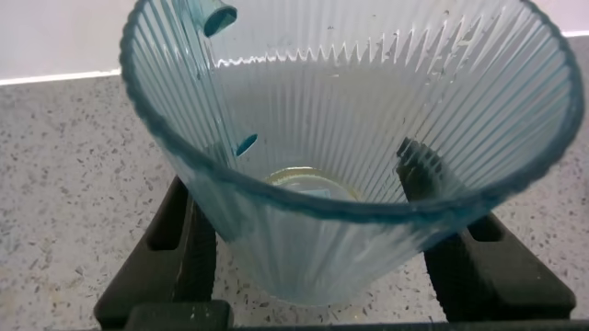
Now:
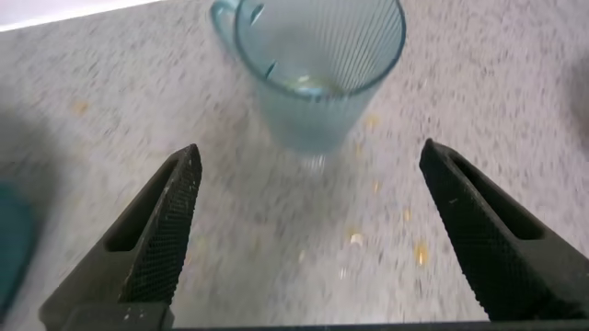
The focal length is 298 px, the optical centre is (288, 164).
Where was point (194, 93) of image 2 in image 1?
[129, 192]
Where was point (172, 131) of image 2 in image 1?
[86, 246]
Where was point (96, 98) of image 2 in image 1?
out of view
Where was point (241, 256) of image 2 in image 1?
out of view
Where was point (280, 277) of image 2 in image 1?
out of view
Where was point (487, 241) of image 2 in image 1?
on the gripper
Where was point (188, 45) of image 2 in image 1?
[133, 130]
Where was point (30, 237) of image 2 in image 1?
out of view
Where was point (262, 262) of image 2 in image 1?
out of view
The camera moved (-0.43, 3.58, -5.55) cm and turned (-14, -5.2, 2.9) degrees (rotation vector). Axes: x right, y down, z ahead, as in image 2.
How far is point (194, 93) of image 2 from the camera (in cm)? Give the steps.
In image 1: (129, 192)
Lens distortion: small
With the camera's turn undone = (129, 192) rotated by (14, 5.2, -2.9) degrees = (161, 126)
Parallax in x = 161 − 194 = -33 px
Pixels from centre = 161 − 288 = -127 px
Depth = (focal length × move right − pixels from centre × move ahead) ÷ parallax = (298 × (-0.43) − (-127) × (-5.55)) ÷ (-33) = (-128.14 − 704.85) ÷ (-33) = -832.99 ÷ (-33) = 25.2 cm
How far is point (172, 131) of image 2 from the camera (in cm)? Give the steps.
In image 1: (86, 246)
Lens distortion: small
With the camera's turn undone = (86, 246) rotated by (14, 5.2, -2.9) degrees = (132, 177)
Parallax in y = 177 − 131 = 46 px
Pixels from centre = 177 − 164 = 13 px
Depth = (focal length × move down − pixels from centre × move ahead) ÷ parallax = (298 × 3.58 − 13 × (-5.55)) ÷ 46 = (1066.84 − (-72.15)) ÷ 46 = 1138.99 ÷ 46 = 24.8 cm
